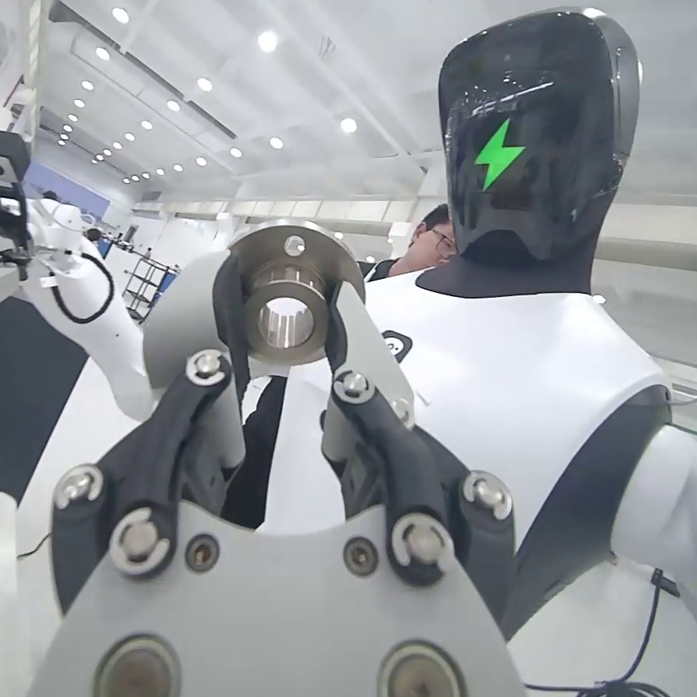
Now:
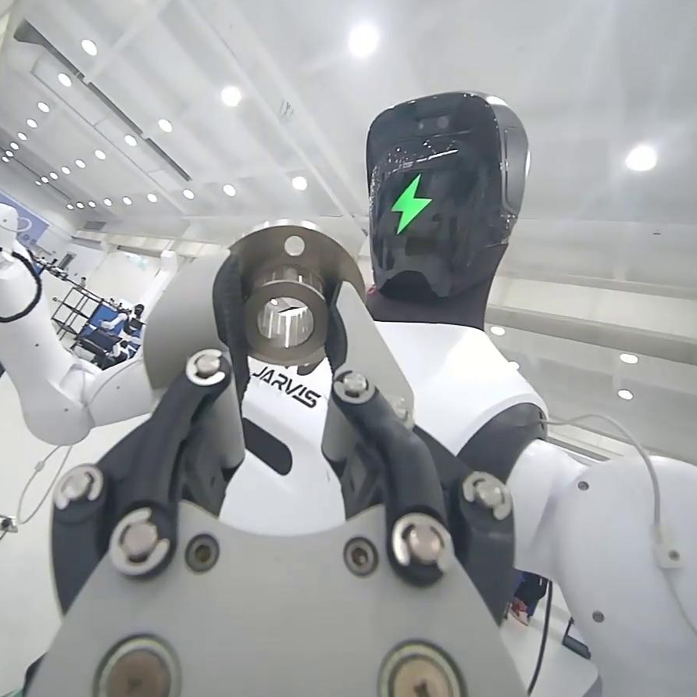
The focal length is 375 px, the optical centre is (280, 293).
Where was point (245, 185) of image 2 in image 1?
[293, 135]
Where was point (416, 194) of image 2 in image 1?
[505, 143]
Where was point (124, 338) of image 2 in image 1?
hidden
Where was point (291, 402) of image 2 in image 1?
hidden
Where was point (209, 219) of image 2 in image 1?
[260, 175]
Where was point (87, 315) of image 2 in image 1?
[156, 283]
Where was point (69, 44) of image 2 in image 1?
[102, 15]
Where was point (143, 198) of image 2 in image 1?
[193, 163]
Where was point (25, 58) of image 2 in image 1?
[63, 38]
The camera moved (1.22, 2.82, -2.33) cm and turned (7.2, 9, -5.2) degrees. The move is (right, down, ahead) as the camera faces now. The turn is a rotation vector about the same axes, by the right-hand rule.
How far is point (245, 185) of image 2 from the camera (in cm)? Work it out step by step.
Same point in image 1: (293, 135)
Lens distortion: small
Without the rotation = (293, 135) rotated by (-7.2, -9, 5.2) degrees = (246, 187)
Disparity in y = 187 - 185 = 2 px, too small to triangulate
Depth by eye: about 729.8 cm
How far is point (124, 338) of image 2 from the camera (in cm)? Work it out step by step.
Same point in image 1: hidden, so can't triangulate
Depth by eye: about 573.0 cm
